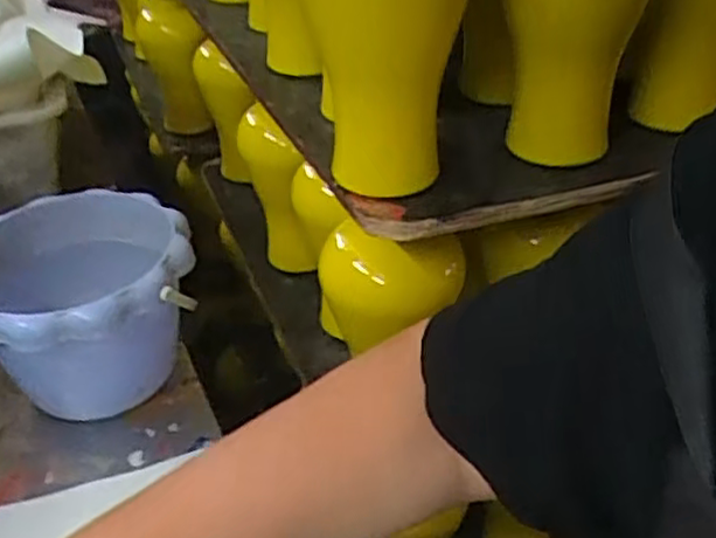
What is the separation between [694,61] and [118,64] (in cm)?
128.2

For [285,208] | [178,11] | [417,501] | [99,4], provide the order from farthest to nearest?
1. [99,4]
2. [178,11]
3. [285,208]
4. [417,501]

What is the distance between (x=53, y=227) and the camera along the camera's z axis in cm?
59.1

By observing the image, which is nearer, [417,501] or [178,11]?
[417,501]

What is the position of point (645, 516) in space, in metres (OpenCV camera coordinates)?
(0.184, 0.158, 0.502)

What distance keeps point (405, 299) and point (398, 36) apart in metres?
0.223

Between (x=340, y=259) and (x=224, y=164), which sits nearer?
(x=340, y=259)

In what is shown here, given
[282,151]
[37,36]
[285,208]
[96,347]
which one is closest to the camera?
[96,347]

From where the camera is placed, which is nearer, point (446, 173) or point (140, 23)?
point (446, 173)

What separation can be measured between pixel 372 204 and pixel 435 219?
39 mm

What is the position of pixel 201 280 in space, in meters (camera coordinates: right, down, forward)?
(-0.265, 0.019, 1.342)

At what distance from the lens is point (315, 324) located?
2.568 ft

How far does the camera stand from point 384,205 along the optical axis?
472mm

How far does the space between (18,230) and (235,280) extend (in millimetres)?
745

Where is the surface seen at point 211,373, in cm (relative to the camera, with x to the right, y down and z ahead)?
(-20.6, 14.7, 111.8)

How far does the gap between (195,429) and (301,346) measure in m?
0.208

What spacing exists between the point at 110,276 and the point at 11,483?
0.171 m

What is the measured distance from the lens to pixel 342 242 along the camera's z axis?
0.589m

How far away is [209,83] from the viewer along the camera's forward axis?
0.974 meters

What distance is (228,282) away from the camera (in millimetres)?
1348

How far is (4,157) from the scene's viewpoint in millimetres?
700

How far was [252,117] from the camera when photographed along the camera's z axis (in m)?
0.814

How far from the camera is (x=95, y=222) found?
59.3 centimetres
